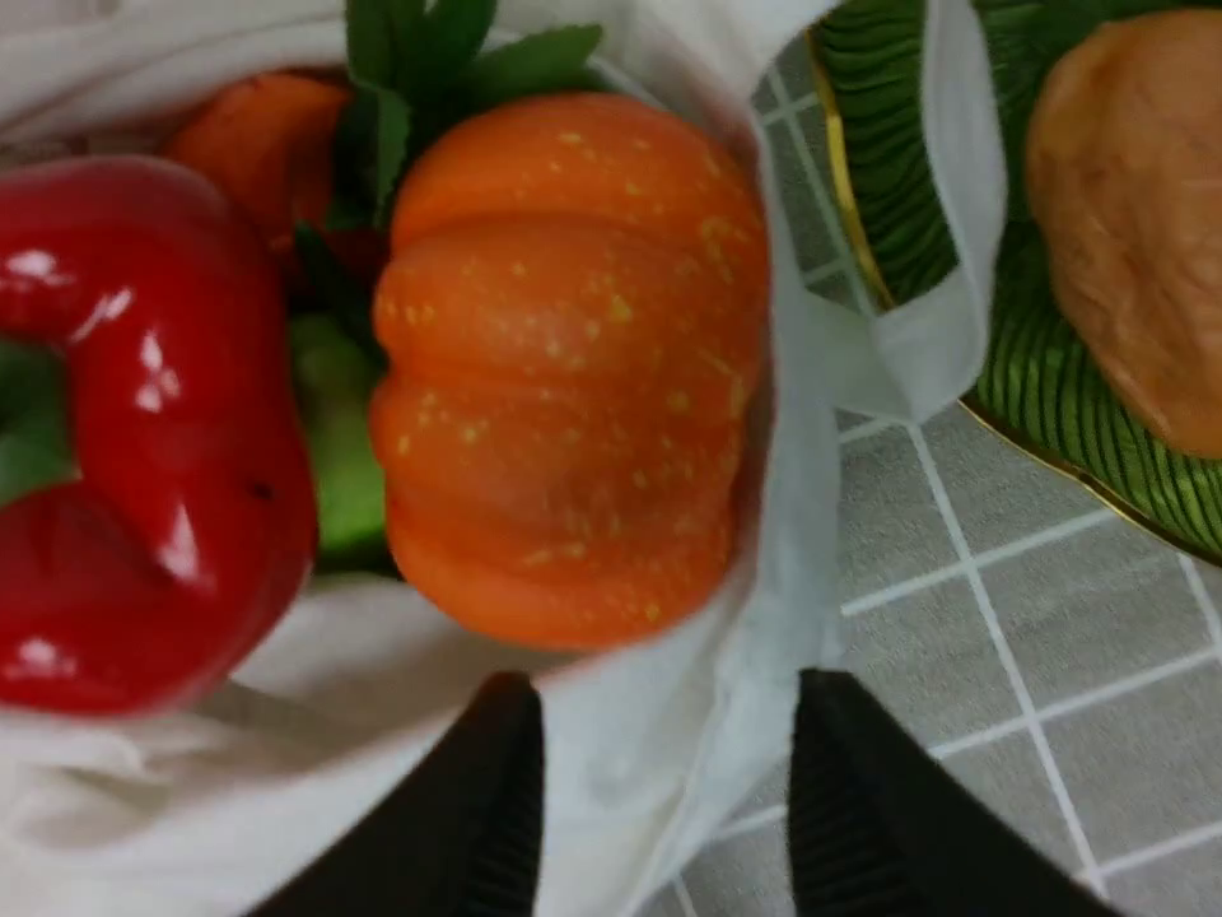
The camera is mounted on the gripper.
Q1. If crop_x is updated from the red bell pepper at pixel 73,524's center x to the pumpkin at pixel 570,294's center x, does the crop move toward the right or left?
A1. right

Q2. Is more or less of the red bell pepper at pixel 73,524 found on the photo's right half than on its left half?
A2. less

